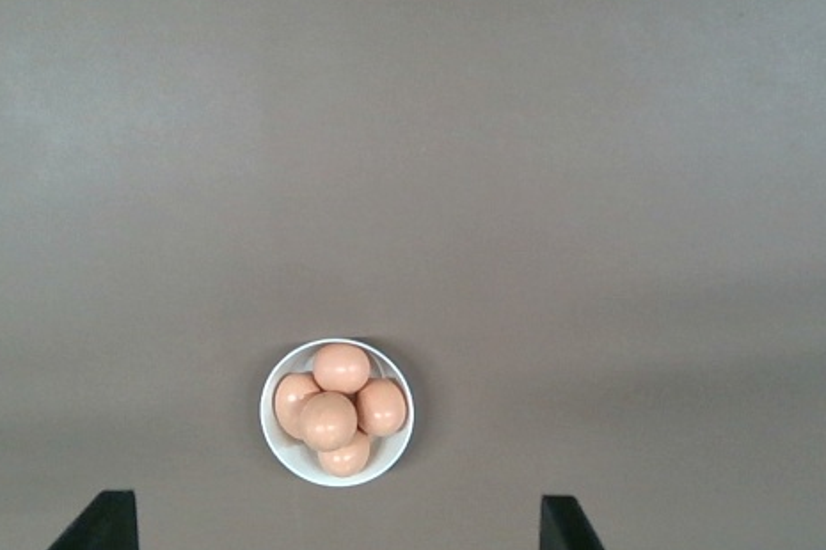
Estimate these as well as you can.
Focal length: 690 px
### What's the minimum gripper opening that fits around the brown egg @ (379, 403), in meters?
I'd estimate 0.038 meters.

### I'd like the distance from the camera to the bowl. I need it in meters.
0.542 meters.

### Distance between the brown egg @ (379, 403) and the bowl @ (297, 456) please
I need it in meters.
Around 0.082 meters, point to point.

### The brown egg @ (379, 403) is how far from the camera, in meters?
It's roughly 0.523 meters from the lens.

